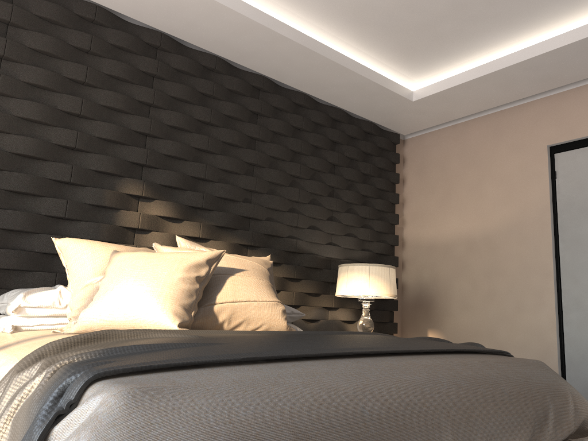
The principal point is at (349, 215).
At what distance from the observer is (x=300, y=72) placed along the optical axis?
376 centimetres

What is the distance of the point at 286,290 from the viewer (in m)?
3.77

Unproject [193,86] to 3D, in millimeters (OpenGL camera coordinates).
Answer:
(-1055, 871, -3426)

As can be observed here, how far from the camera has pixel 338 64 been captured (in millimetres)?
3634

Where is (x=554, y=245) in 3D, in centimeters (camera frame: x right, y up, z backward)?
(155, -23, -382)

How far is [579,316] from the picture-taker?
361cm

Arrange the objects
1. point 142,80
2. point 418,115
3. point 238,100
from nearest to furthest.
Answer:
point 142,80
point 238,100
point 418,115

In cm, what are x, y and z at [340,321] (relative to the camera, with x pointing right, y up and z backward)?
(-8, -86, -409)

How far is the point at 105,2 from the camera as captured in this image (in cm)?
299

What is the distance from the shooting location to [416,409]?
1.30 meters

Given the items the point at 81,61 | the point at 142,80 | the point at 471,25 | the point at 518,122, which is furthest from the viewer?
the point at 518,122

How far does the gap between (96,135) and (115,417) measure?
2.43 meters

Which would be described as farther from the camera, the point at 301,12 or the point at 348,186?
the point at 348,186

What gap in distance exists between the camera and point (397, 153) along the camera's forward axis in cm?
486

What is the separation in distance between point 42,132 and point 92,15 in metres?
0.78

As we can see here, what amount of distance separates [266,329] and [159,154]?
149 centimetres

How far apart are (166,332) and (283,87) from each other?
2.78 m

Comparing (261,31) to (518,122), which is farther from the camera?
(518,122)

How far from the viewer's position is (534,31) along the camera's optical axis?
3.46 meters

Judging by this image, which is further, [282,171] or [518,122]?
[518,122]

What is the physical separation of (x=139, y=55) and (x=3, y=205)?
4.00 feet

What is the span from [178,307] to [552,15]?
2896 millimetres

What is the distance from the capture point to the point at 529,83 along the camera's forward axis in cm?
382
